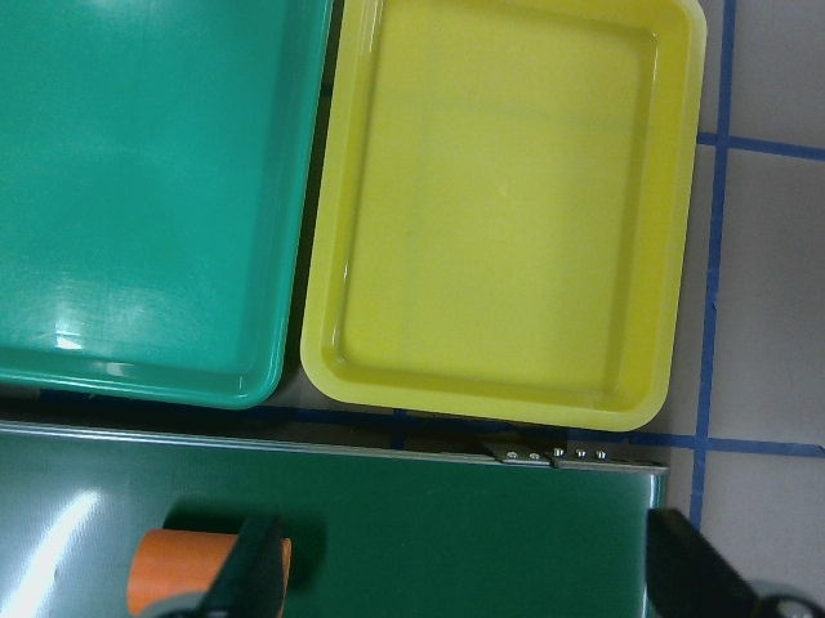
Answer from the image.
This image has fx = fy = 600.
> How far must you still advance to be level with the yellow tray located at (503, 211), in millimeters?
Roughly 300 millimeters
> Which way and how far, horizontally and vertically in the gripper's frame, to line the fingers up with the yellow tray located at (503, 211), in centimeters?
Right: 5.3 centimeters and up: 9.8 centimeters
